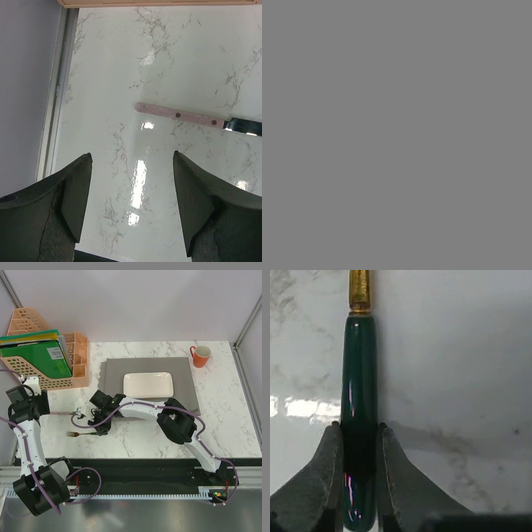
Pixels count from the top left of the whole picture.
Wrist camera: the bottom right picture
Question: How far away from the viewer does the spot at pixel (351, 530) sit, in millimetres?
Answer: The spot at pixel (351, 530) sits about 154 millimetres away.

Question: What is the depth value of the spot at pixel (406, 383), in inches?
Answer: 5.8 inches.

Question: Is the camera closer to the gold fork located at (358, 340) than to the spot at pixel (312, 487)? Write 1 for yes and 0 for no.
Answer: 0

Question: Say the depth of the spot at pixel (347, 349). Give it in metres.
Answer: The depth is 0.139 metres.

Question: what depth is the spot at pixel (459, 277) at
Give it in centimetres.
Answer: 13.6 centimetres.

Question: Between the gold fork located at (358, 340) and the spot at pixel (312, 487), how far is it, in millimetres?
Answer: My estimate is 61 millimetres.

